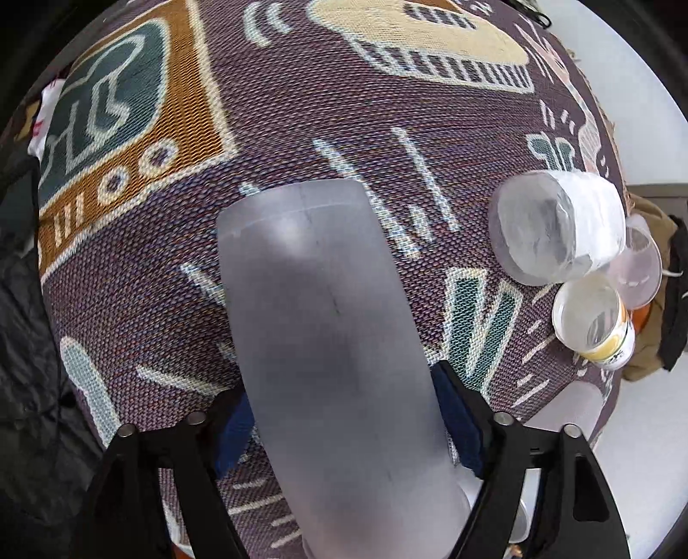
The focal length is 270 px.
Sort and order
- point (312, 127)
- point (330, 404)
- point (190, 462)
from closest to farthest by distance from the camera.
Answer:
point (190, 462), point (330, 404), point (312, 127)

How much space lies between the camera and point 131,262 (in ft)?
0.31

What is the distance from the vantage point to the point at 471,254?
5.41 inches

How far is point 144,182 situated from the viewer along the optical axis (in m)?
0.09

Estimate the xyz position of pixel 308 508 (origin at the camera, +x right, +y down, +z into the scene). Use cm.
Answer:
(-1.5, 8.1, 7.6)

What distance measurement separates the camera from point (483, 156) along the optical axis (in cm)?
13.2

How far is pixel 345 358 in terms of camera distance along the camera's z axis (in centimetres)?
7.9

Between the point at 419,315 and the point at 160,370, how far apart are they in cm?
13.6

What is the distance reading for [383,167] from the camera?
0.12 metres

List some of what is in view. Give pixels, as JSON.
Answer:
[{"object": "sombrero motif", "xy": [430, 38]}]

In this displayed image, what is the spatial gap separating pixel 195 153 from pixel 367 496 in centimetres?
15.8

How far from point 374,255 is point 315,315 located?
0.097 feet

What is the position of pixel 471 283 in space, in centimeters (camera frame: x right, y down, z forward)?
(7.0, -0.7, 13.9)

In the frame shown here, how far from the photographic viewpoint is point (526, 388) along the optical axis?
0.17 metres

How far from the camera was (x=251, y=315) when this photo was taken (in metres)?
0.08

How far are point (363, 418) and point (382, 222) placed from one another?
87 millimetres

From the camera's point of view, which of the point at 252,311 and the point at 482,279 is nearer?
the point at 252,311

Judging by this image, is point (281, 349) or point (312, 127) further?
point (312, 127)
